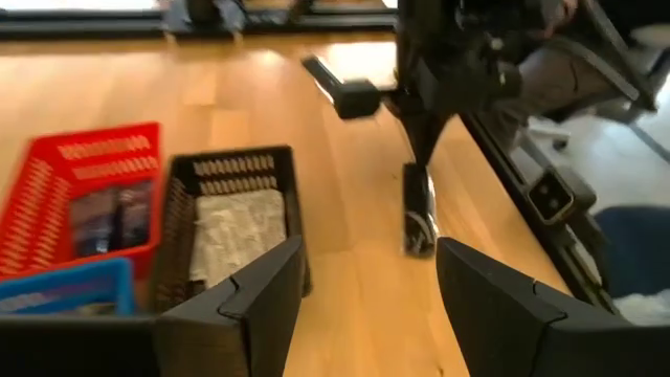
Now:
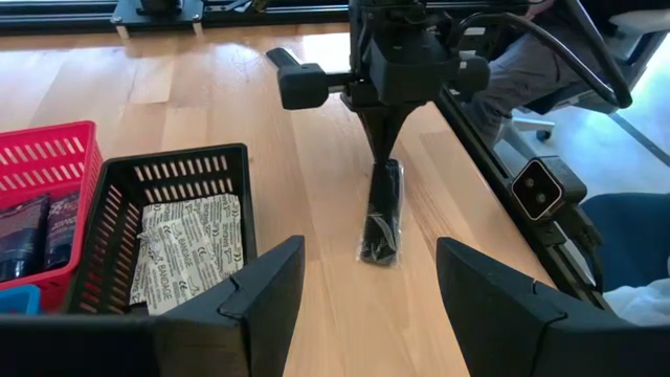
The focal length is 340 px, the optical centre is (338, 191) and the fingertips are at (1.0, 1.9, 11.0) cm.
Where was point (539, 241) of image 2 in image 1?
[551, 242]
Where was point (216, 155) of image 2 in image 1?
[263, 155]
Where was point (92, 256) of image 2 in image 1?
[166, 237]
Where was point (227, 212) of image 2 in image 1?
[272, 205]
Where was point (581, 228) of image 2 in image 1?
[590, 233]
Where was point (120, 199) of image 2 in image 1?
[184, 191]
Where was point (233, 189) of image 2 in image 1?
[277, 185]
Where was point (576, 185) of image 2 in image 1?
[586, 193]
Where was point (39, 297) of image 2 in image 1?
[131, 268]
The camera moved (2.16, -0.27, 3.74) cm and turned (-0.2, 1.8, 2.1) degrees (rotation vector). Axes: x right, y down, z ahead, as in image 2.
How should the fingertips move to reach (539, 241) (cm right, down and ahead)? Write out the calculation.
In image 1: (551, 242)
Lens distortion: small
With the camera's turn undone = (551, 242) rotated by (0.2, -1.8, -2.1) degrees = (538, 232)
Parallax in y = 232 - 241 = -9 px, too small to triangulate
Depth by eye ≈ 30.0 cm
Right of the camera ≈ 18.0 cm
Down from the camera ≈ 4.4 cm
Offset = (right, down, depth) - fingertips = (18.0, 4.4, 30.0) - (1.0, 1.9, 11.0) = (17.0, 2.5, 19.0) cm
Would the fingertips close on that exact spot? no
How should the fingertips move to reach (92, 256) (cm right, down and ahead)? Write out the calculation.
In image 1: (166, 237)
Lens distortion: small
With the camera's turn undone = (166, 237) rotated by (0.2, -1.8, -2.1) degrees = (154, 243)
Parallax in x = 154 - 92 = 62 px
Pixels from centre = 154 - 338 = -184 px
Depth = (focal length * move right - pixels from centre * move ahead) / parallax = (340 * 2.16 - (-184) * 3.74) / 62 = (734.4 - (-688.16)) / 62 = 1422.56 / 62 = 22.9 cm
Right of the camera ≈ -16.8 cm
Down from the camera ≈ 4.4 cm
Offset = (right, down, depth) - fingertips = (-16.8, 4.4, 22.9) - (1.0, 1.9, 11.0) = (-17.8, 2.5, 11.9) cm
Would the fingertips close on that exact spot? no
